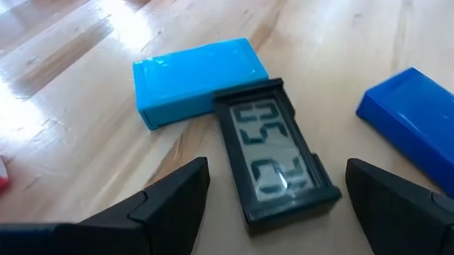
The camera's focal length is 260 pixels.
Left/right offset of the dark blue block at (x=444, y=133) with respect to the end effector?
Answer:
68 millimetres right
Tell me the end-effector-frame translation to the teal block at (x=197, y=79).
Answer:
35 millimetres left, 35 millimetres up, 24 millimetres forward
Tell me how far into the scene the dark blue block at (x=444, y=133) sits, measured from the camera.
Answer:
Roughly 102 millimetres
Vertical misalignment, gripper frame, to the dark blue block at (x=444, y=133): how much and which way?
Answer:
18 millimetres up
